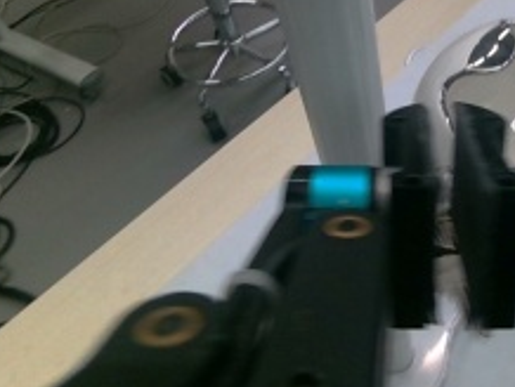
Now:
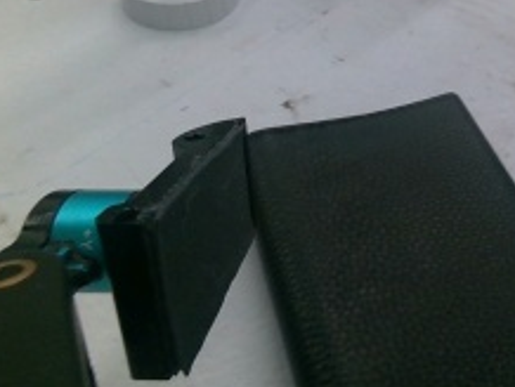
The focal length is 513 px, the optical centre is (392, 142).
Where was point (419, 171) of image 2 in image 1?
out of view
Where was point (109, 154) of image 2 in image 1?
out of view
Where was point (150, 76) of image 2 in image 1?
out of view
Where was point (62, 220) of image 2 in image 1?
on the gripper
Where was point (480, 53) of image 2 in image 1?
out of view
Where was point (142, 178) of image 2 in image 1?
out of view
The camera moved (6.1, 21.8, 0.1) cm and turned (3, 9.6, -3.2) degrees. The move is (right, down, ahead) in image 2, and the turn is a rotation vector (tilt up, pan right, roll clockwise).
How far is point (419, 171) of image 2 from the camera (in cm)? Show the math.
Match in image 1: out of view, so can't triangulate
Depth by eye: about 19.0 cm
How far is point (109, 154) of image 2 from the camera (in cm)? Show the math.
Match in image 1: out of view, so can't triangulate
Depth by eye: about 19.8 cm
